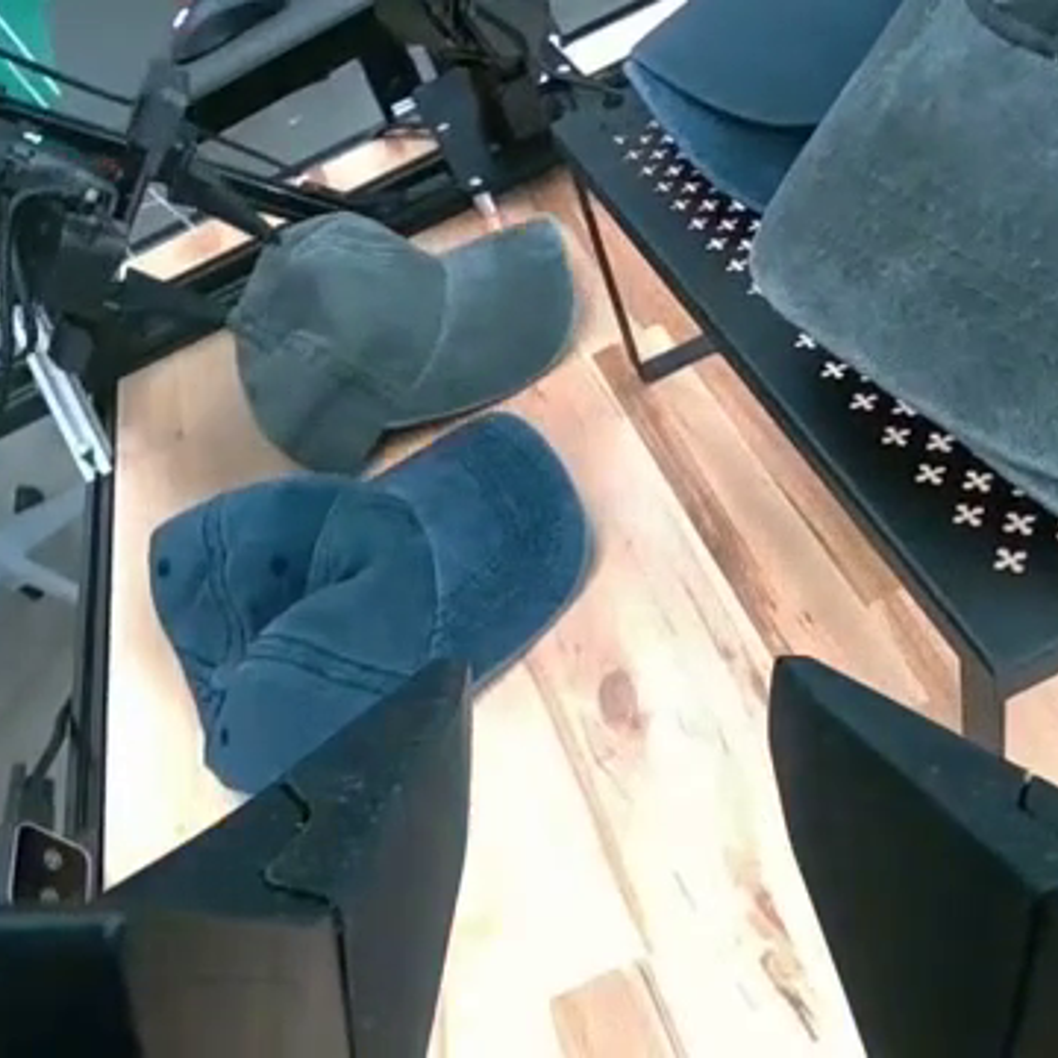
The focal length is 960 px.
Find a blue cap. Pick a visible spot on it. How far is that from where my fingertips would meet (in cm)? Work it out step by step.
Where the fingertips would meet: pixel (637, 691), depth ≈ 10.9 cm
Blue cap: pixel (333, 577), depth ≈ 44.8 cm
Forward = object depth − fingertip depth = 44.8 − 10.9 = 33.9 cm
Right of the fingertips ≈ -10.9 cm
Down from the fingertips ≈ 0.4 cm
Straight-line distance = √(forward² + right² + down²) = √(33.9² + (-10.9)² + 0.4²) = 35.6 cm
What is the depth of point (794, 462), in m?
0.458
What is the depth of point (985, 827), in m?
0.066
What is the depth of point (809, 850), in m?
0.093
